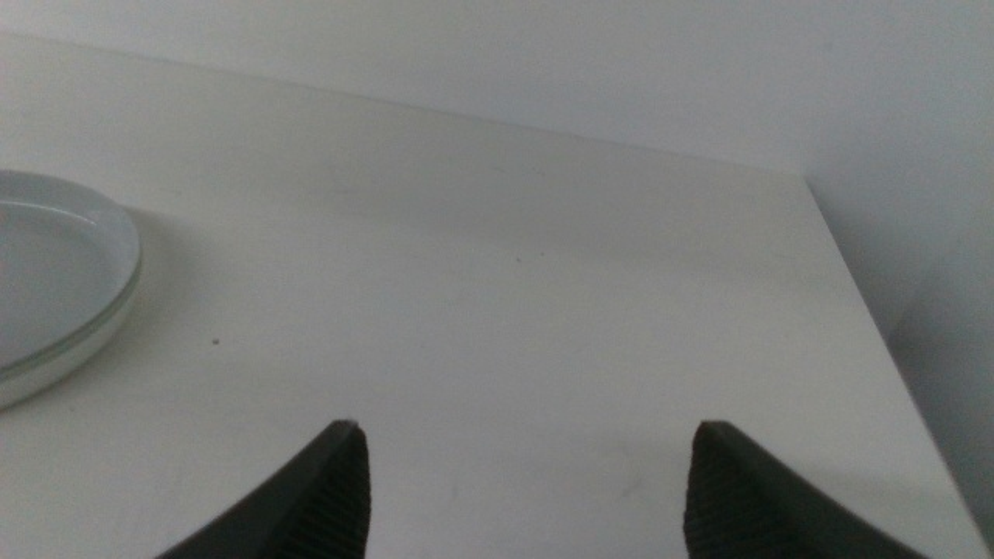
- forward distance from fingertips along the gripper's axis to the white bowl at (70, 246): 26 centimetres
- the white bowl left-right relation to gripper: Left
